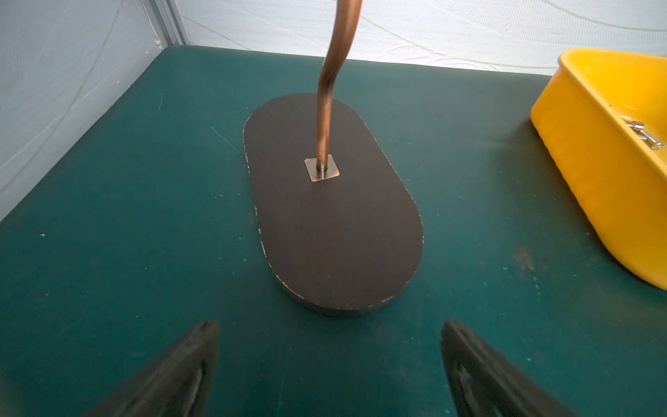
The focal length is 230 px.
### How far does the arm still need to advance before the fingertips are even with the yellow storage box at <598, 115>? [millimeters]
138 mm

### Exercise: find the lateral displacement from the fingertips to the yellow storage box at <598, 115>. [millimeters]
220 mm right

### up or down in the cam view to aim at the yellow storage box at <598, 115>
up

